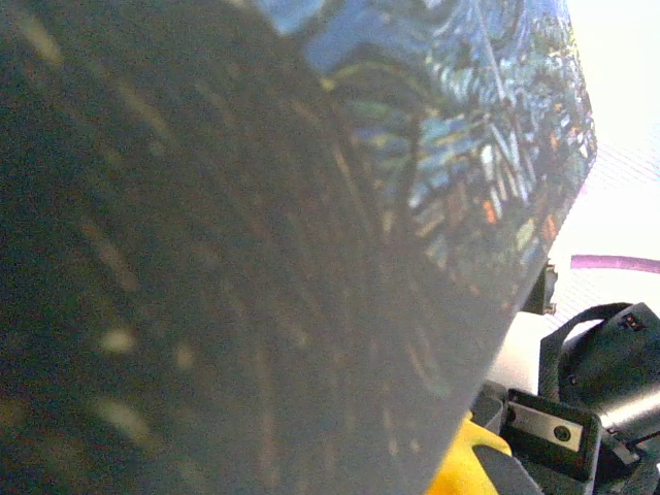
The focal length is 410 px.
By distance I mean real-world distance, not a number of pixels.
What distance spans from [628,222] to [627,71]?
227mm

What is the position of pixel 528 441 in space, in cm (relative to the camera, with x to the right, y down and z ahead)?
(8.3, 7.8, 16.3)

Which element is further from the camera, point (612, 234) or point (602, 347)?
point (612, 234)

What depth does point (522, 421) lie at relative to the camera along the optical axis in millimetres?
164

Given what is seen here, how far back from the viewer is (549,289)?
166 mm

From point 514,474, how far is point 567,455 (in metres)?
0.130

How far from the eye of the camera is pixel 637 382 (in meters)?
0.194

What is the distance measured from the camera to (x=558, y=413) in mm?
159

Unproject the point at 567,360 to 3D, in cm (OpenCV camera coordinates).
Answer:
(13.0, 6.0, 21.4)

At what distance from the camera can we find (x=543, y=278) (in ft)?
0.542

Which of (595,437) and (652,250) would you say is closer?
(595,437)

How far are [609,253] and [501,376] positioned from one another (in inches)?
22.26

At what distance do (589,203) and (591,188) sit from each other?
0.94 inches

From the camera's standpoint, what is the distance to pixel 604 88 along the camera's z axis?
0.612 m

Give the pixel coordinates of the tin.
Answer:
(454,134)

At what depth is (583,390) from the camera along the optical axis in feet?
0.675

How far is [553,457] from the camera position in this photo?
15.7cm

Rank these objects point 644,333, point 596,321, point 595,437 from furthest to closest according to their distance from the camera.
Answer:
1. point 596,321
2. point 644,333
3. point 595,437
